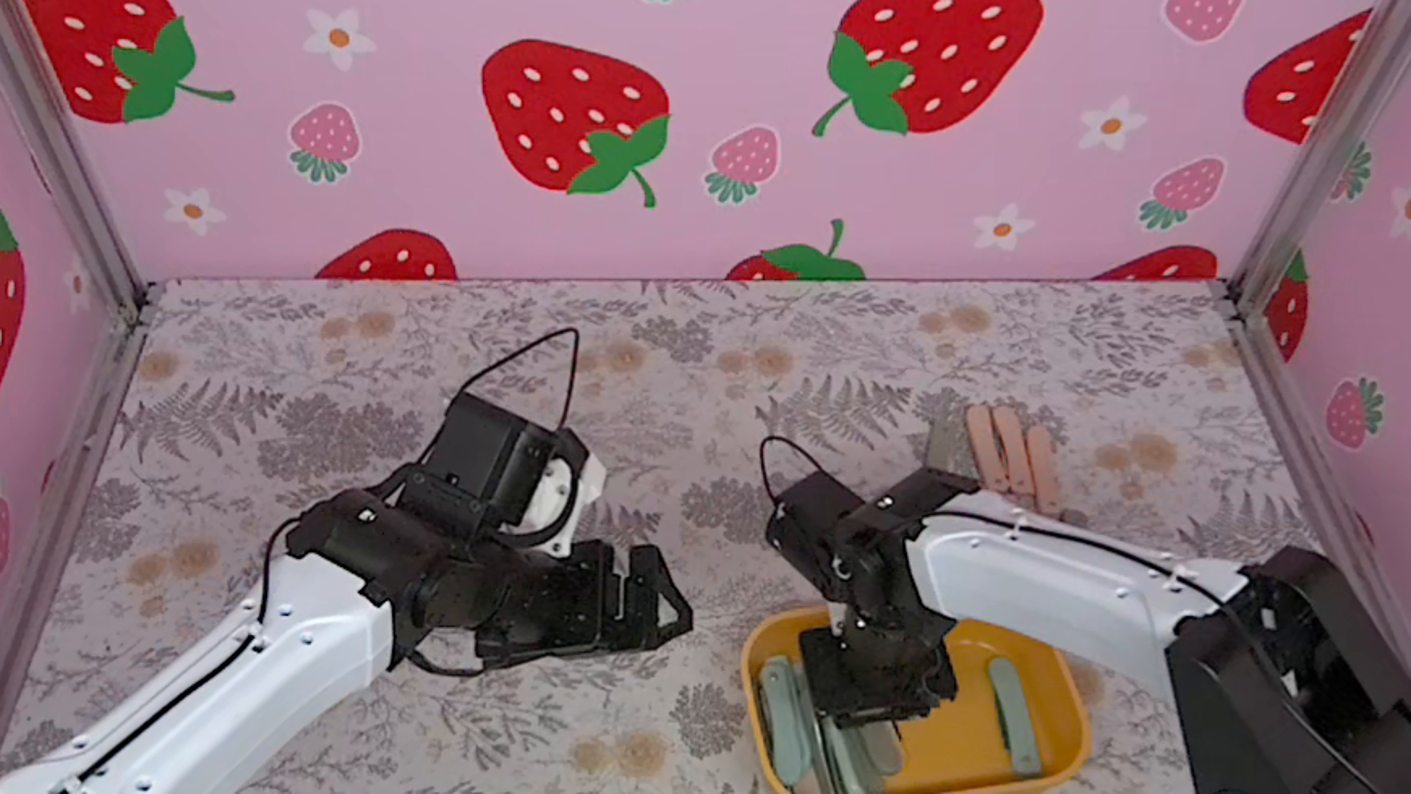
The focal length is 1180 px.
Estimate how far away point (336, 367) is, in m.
1.172
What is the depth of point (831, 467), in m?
1.098
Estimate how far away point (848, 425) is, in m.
1.125
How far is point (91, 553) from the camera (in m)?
1.034
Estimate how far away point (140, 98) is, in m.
1.084
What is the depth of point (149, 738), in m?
0.475
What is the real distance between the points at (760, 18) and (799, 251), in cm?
27.7
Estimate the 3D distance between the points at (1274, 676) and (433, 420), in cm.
78.7
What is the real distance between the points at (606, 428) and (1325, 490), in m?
0.693
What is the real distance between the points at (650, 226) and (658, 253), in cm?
3.8
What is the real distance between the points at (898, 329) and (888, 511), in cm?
54.3
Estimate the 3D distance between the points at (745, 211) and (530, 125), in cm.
23.4
